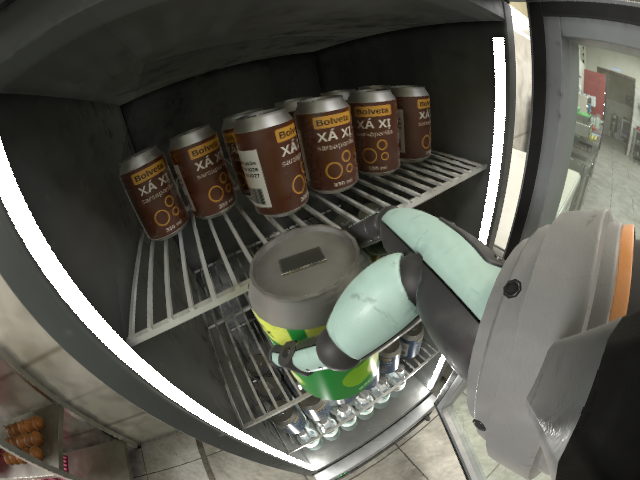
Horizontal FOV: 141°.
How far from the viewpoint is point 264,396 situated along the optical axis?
1.708 ft

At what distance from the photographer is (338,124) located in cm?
26.5

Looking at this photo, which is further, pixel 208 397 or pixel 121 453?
pixel 121 453

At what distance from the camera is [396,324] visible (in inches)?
2.95

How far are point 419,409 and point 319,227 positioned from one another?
1000 mm

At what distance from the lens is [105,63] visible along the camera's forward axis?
13.9 cm

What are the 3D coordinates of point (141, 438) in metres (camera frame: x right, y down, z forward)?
(-1.004, 1.116, 0.908)

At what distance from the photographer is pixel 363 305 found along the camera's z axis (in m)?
0.078

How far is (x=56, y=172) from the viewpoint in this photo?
135mm

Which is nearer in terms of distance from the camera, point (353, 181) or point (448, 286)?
point (448, 286)

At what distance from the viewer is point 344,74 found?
1.737 ft

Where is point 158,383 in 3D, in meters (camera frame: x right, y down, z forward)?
(-0.145, 0.129, 0.177)

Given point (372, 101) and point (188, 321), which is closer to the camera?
point (372, 101)

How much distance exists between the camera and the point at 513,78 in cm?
24.4

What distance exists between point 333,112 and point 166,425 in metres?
1.560

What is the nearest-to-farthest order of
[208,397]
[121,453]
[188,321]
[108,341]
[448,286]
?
[448,286] < [108,341] < [208,397] < [188,321] < [121,453]

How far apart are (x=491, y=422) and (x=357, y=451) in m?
1.000

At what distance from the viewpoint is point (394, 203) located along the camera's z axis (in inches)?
23.62

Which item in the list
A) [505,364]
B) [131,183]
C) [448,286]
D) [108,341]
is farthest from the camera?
[131,183]

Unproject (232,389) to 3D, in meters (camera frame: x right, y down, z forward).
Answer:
(-0.173, 0.296, 0.436)

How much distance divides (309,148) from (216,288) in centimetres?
61.1

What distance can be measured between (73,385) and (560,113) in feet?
5.104

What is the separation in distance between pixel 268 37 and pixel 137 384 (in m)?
0.448
